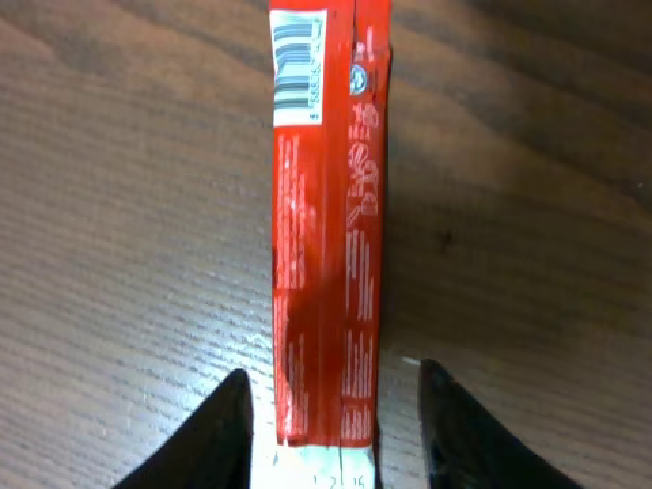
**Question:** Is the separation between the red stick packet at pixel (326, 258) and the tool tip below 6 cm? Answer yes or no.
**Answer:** Yes.

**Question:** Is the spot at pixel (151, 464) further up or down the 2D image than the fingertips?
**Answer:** Down.

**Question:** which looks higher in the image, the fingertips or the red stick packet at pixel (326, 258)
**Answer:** The red stick packet at pixel (326, 258).

